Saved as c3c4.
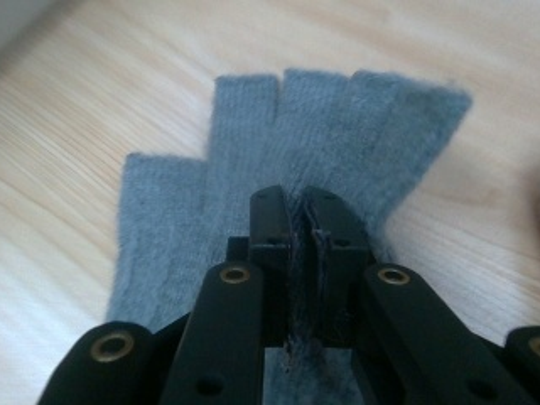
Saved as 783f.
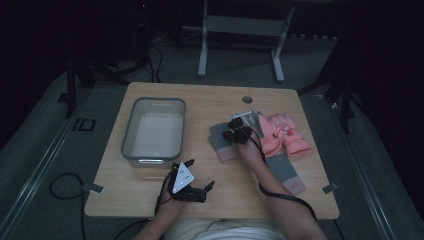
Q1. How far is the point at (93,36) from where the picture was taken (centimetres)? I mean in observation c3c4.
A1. 17.3 cm

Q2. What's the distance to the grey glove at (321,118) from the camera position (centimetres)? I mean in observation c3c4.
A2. 12.6 cm

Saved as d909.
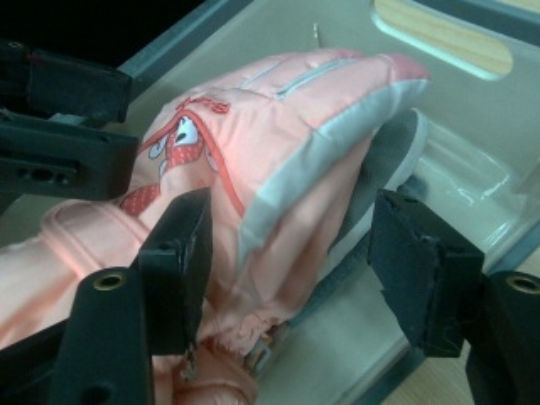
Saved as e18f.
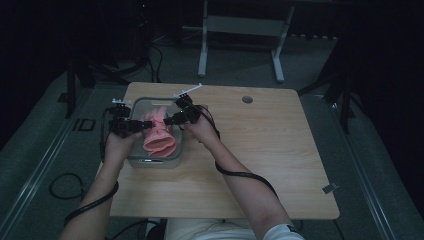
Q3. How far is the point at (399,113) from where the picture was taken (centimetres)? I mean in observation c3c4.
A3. 12.1 cm

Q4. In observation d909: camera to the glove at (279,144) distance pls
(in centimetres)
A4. 10.9 cm

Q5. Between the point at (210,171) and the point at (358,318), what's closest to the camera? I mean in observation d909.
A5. the point at (210,171)

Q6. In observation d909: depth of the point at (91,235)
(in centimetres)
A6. 11.1 cm

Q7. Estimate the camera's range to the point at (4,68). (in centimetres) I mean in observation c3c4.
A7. 16.8 cm

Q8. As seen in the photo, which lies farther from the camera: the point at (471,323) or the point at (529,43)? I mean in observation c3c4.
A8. the point at (529,43)

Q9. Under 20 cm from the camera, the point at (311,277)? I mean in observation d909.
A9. yes

